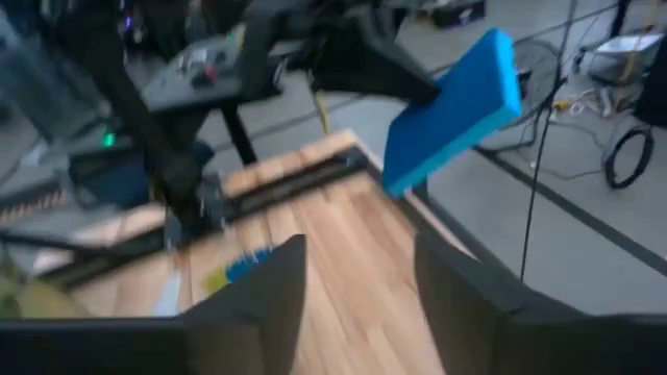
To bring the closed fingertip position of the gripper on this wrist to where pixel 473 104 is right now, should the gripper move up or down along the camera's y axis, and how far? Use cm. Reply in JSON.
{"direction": "up", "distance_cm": 6.6}

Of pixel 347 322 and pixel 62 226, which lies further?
pixel 62 226

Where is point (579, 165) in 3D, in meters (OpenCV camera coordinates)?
(1.339, -0.133, 1.794)

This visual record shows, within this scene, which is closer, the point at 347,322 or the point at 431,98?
the point at 431,98

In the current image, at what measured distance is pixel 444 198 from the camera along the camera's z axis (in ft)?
5.985

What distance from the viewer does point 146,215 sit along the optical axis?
2.534 ft

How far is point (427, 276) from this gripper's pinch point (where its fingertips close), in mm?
24

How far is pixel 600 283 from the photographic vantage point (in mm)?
1284

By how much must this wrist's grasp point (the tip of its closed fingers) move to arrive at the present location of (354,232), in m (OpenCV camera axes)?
(0.032, 0.058, 0.489)

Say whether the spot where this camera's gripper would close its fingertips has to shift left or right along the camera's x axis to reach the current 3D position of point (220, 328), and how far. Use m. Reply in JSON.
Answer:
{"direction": "left", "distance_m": 0.024}

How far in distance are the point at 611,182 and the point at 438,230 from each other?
5.273 feet

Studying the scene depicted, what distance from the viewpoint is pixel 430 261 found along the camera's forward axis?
0.298ft

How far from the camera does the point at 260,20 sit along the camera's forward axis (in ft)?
0.580

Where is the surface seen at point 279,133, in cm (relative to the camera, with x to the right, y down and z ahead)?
(-42.1, -46.5, 280.8)

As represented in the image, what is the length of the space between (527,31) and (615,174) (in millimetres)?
2354

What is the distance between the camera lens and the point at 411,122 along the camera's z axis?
0.796 ft

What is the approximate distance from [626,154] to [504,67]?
6.913ft

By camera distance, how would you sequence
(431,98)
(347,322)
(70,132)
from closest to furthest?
(431,98) < (347,322) < (70,132)

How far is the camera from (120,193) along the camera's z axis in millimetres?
1463

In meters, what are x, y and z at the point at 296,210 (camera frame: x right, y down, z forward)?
(-0.068, 0.042, 0.677)

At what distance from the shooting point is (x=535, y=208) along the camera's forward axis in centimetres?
163.9

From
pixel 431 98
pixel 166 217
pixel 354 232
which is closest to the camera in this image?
pixel 431 98

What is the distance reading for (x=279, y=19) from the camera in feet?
0.592

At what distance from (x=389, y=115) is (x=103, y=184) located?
198.2 centimetres

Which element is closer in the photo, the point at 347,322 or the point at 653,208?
the point at 347,322

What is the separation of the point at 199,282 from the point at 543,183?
179.3 centimetres

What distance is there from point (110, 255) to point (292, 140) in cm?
212.3
